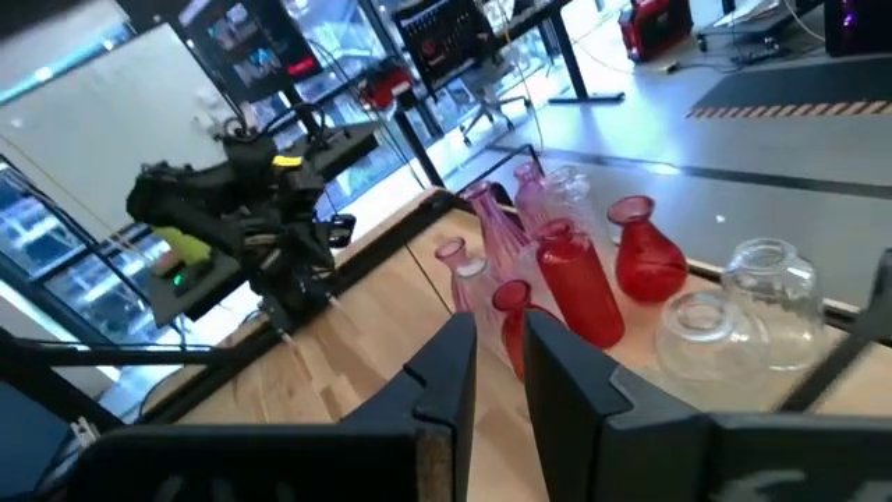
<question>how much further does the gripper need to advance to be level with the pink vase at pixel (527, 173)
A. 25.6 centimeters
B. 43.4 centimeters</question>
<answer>B</answer>
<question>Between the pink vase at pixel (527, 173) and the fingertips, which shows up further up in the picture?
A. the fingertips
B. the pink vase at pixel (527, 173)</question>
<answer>B</answer>
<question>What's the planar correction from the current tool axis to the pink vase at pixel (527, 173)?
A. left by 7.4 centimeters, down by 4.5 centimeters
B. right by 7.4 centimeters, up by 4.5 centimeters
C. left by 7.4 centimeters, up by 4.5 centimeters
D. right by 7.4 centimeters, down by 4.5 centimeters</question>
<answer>D</answer>
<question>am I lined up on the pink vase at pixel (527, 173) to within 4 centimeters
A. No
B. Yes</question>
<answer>A</answer>
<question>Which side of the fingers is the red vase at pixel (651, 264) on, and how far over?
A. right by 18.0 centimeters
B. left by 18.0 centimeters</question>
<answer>A</answer>
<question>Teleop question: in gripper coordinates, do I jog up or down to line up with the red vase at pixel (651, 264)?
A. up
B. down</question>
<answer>B</answer>
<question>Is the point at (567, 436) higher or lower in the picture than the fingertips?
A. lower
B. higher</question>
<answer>A</answer>
